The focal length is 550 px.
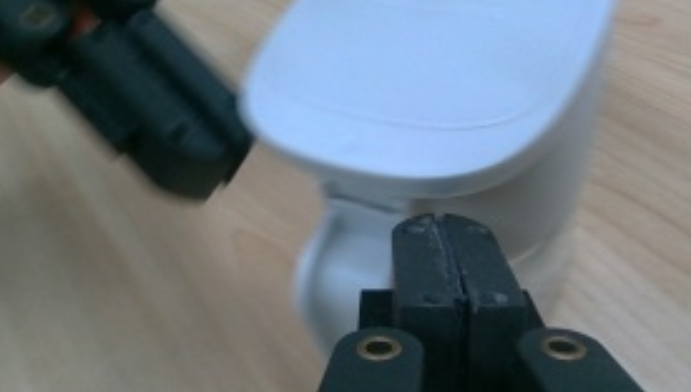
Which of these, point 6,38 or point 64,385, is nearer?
point 6,38

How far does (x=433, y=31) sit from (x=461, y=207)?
0.119 ft

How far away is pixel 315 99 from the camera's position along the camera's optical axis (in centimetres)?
10.0

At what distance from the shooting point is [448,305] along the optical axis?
76 mm

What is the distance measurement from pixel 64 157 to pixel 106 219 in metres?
0.063

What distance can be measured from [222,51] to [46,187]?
0.404 feet

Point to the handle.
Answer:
(348, 272)

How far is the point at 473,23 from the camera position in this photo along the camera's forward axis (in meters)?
0.108

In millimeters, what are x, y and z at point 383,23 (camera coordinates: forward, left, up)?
(114, -8, 35)

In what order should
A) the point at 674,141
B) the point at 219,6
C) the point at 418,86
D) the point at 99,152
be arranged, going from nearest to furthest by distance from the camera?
the point at 418,86 < the point at 674,141 < the point at 99,152 < the point at 219,6

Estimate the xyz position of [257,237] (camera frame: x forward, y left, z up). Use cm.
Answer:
(24.7, 3.8, -1.9)

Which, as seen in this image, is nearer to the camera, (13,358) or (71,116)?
(13,358)

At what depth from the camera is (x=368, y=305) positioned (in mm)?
87

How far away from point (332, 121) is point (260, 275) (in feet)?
0.486

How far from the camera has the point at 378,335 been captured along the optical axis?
0.073 m

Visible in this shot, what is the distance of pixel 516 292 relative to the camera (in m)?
0.077

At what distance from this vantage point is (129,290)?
0.812 ft

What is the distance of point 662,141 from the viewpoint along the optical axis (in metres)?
0.222
